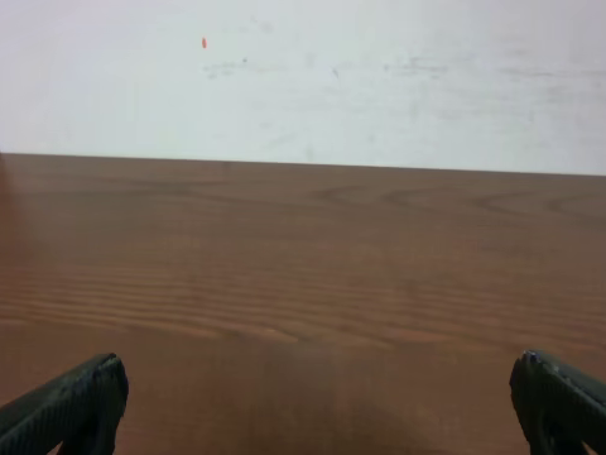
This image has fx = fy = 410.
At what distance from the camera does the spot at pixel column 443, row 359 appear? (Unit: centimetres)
I'd estimate 30.1 centimetres.

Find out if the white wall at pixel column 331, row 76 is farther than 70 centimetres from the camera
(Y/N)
N

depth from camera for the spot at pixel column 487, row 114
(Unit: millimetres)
I'd say 540 millimetres.

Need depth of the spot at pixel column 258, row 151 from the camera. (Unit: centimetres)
I'd say 60.0 centimetres.

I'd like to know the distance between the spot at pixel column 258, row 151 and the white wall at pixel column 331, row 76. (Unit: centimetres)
I get 14.9 centimetres.

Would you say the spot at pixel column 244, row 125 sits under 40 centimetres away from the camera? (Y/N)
N

